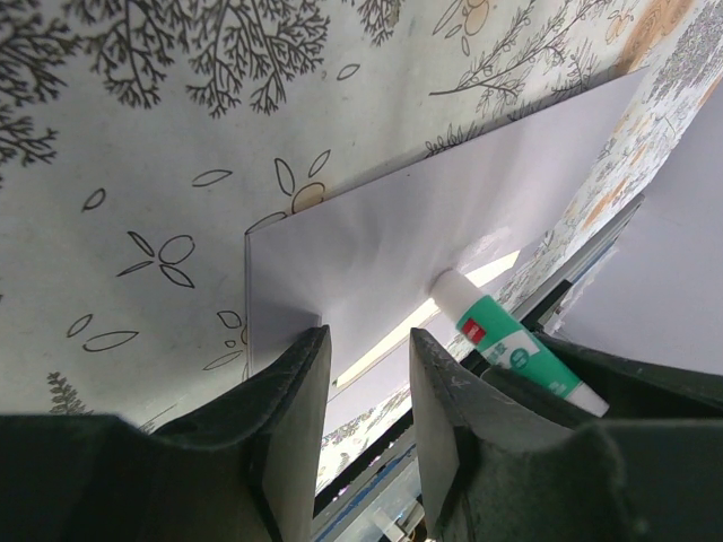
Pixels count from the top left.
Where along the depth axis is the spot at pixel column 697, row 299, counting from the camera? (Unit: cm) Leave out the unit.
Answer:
65.3
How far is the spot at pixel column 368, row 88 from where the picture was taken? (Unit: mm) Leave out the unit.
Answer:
100
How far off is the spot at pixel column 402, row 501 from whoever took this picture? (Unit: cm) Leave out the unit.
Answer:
65.0
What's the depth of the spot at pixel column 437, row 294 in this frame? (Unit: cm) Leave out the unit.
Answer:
20.1
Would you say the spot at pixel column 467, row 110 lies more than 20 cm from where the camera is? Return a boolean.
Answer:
false
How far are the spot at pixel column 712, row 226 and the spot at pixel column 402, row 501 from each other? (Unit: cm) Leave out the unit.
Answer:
53.8
